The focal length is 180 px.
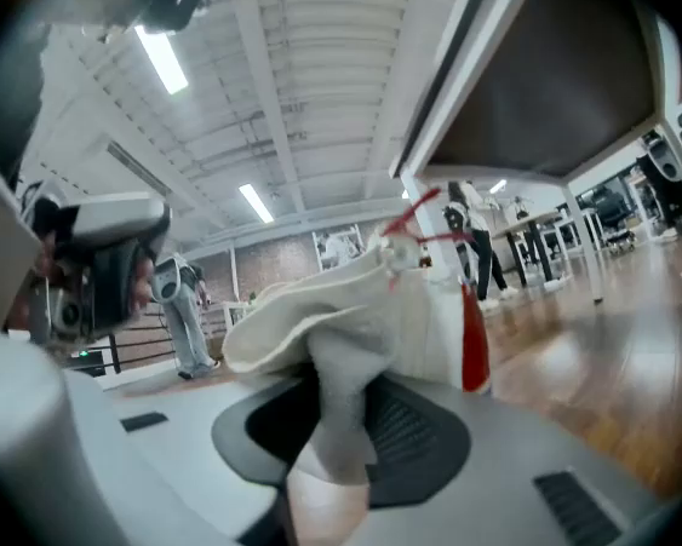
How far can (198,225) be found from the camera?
12.009 ft

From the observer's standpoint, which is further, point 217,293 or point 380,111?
point 217,293

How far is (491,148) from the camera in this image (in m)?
0.381

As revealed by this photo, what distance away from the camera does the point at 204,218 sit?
11.444ft

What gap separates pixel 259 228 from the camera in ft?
13.328

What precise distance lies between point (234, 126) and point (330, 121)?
53.08 inches

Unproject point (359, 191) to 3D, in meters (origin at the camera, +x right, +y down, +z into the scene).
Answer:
(0.420, -1.894, 4.038)

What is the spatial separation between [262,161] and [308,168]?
84.7 cm

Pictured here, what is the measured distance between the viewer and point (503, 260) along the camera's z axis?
409.6 centimetres

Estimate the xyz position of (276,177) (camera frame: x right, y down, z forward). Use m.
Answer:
(-1.209, -1.798, 3.109)

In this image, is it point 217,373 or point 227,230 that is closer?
point 217,373

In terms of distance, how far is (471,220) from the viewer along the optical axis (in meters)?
1.521

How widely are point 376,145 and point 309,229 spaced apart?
2.395 meters

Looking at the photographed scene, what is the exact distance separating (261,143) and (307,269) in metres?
2.733

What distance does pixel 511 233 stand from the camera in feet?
5.398

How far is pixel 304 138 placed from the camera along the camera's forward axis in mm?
2412

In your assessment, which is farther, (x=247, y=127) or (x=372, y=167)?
(x=372, y=167)

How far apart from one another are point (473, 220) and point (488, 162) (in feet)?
4.367

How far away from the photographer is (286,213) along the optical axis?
164.84 inches

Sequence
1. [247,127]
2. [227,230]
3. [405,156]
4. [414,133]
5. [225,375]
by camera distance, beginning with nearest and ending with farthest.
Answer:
1. [414,133]
2. [405,156]
3. [225,375]
4. [247,127]
5. [227,230]

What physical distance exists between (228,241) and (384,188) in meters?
4.074

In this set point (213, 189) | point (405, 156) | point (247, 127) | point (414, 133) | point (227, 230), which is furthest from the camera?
point (227, 230)

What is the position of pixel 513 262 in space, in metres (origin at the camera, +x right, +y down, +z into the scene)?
(4.936, -0.315, 4.078)
